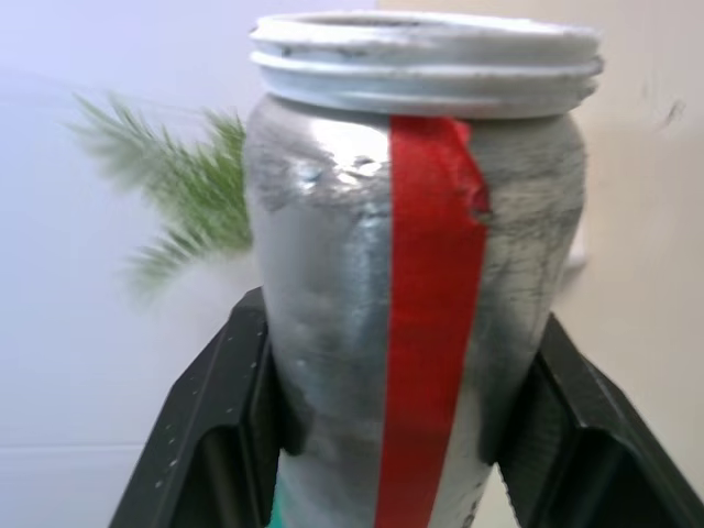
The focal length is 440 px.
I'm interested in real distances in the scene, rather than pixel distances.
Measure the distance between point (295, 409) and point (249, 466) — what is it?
0.011 m

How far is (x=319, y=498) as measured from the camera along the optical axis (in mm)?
72

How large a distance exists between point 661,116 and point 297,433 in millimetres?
245

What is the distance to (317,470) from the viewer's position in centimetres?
7.0

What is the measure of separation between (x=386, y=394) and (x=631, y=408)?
35mm

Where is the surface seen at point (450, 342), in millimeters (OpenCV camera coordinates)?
(12, 10, 55)

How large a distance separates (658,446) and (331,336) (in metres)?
0.047

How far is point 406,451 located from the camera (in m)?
0.062

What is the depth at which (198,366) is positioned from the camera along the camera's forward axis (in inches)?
2.52

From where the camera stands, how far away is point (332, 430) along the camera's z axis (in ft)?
0.207

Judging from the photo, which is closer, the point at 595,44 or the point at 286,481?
the point at 595,44

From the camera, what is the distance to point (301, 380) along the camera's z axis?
6.2 centimetres

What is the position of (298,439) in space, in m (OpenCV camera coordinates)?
(-0.009, 0.028, 0.069)

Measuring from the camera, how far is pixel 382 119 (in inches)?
2.10

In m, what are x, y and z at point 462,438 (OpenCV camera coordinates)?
(0.016, 0.025, 0.063)

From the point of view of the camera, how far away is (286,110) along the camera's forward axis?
58mm

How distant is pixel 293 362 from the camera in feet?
0.204

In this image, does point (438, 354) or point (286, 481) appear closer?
point (438, 354)

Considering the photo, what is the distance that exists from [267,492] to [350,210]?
0.148 ft

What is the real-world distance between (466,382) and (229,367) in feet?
0.110
